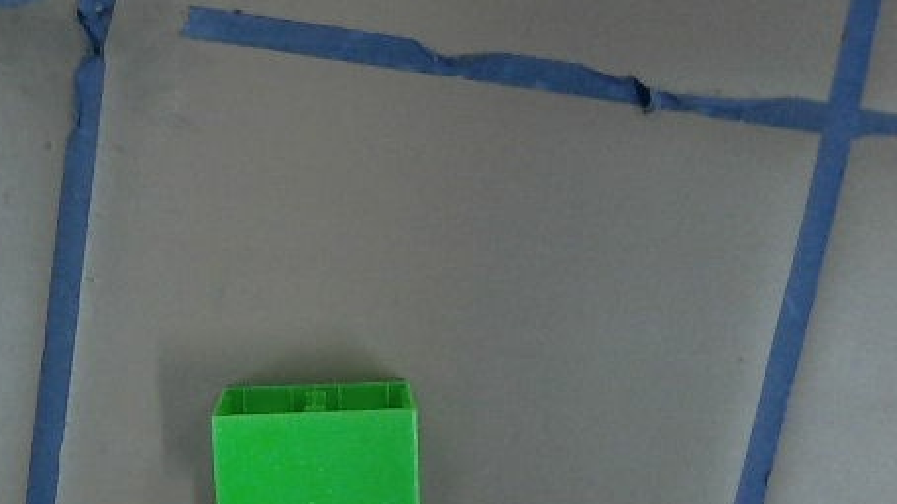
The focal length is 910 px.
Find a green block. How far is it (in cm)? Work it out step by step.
Pixel: (318, 455)
Endpoints: (217, 482), (417, 477)
Size in pixels = sqrt((417 - 217)^2 + (482 - 477)^2) = 200 px
Physical size: about 6.1 cm
Depth = focal length * physical size / size in pixels = 910 * 6.1 / 200 = 27.8 cm
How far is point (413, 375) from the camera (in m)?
0.306
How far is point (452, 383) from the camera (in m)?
0.306
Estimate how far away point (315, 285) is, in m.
0.301
